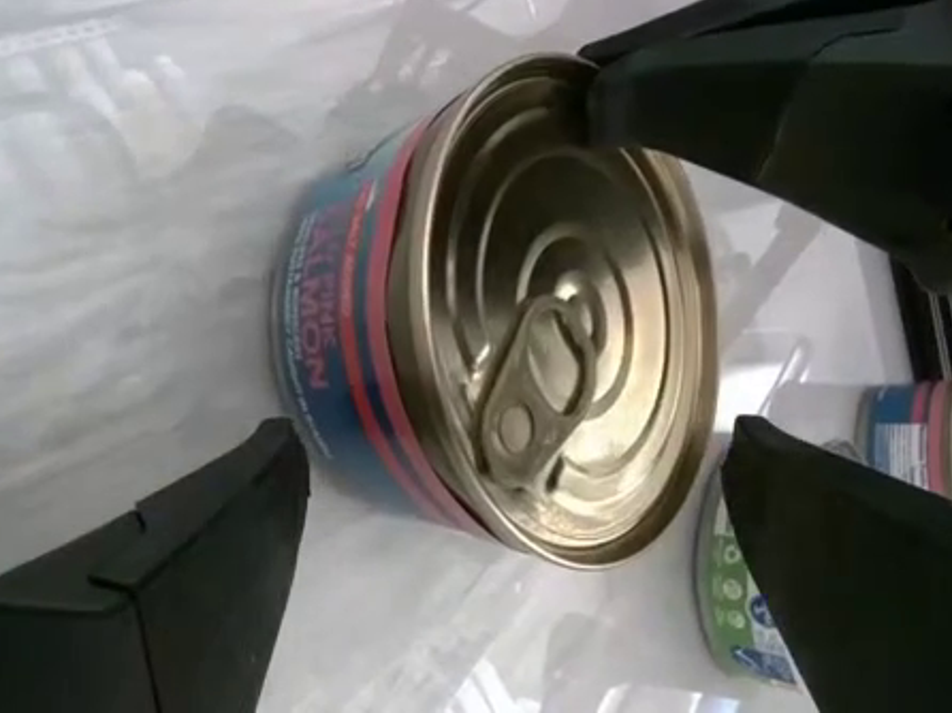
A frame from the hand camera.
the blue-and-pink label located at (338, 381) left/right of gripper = left
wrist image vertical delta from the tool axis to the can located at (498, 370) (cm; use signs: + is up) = +1.3
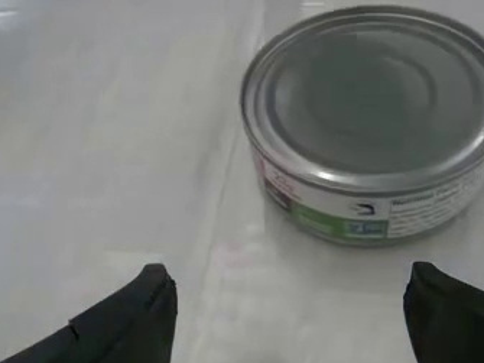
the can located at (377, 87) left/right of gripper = right
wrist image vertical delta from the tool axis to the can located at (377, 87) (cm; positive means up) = +4.0
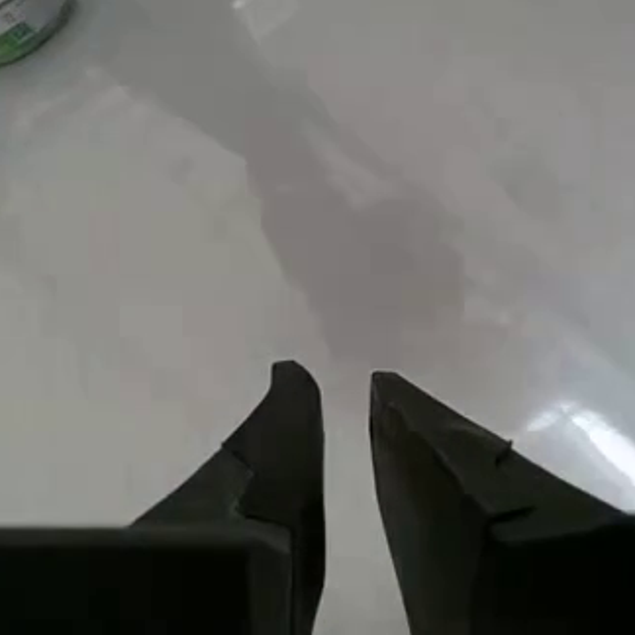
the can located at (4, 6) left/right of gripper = left
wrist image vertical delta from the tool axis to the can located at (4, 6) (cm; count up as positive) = +7.8
